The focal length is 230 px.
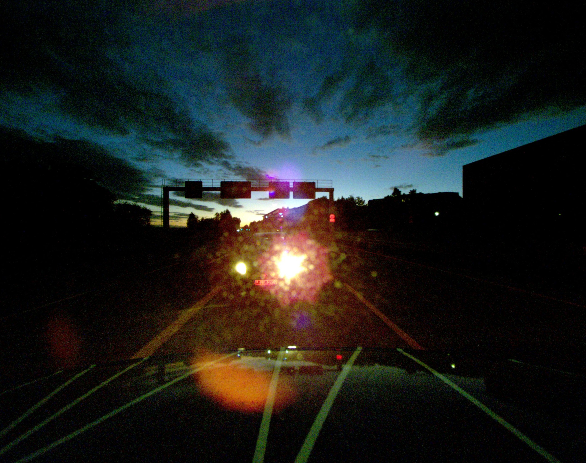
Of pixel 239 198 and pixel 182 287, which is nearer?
pixel 182 287

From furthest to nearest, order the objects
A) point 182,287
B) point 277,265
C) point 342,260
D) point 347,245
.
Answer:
point 347,245
point 342,260
point 182,287
point 277,265

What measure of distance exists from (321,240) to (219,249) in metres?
12.4

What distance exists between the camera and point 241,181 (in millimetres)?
29843

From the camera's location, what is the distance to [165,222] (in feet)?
92.2

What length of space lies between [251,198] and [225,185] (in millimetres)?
3701

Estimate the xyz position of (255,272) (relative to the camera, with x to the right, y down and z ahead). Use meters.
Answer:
(-0.83, 0.90, 5.01)

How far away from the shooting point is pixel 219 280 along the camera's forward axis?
7.88 meters

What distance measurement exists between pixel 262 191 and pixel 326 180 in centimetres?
846

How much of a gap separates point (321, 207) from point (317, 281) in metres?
65.8

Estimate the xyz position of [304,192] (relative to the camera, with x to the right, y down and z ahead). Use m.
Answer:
(1.56, -5.15, 30.42)

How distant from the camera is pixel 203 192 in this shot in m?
29.5

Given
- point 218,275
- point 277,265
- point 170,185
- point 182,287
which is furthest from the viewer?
point 170,185

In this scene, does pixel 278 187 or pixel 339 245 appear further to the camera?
pixel 278 187

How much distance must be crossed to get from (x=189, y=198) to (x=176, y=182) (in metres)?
2.49

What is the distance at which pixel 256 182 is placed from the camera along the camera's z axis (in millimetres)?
29075

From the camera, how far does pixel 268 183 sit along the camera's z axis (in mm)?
29234

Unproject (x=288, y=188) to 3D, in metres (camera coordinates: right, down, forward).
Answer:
(-0.56, -5.58, 29.48)

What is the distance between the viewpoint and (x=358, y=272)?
8.54 meters

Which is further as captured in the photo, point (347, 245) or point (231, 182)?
point (231, 182)

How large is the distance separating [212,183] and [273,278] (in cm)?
2674

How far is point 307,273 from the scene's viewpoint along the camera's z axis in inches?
340

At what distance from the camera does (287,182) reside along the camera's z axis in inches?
1196
